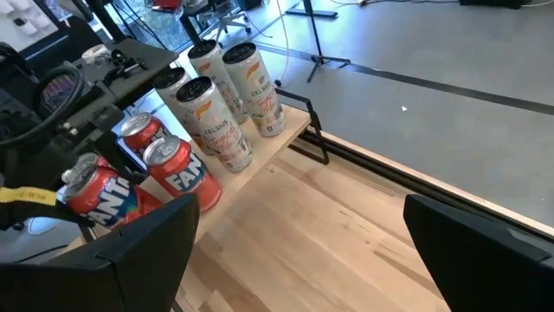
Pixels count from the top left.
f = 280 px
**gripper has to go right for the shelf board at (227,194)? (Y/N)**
N

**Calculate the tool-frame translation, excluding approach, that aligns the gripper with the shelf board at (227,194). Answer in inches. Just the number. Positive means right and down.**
[-3.9, 6.3]

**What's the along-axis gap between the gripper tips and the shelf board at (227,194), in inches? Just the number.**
12.0

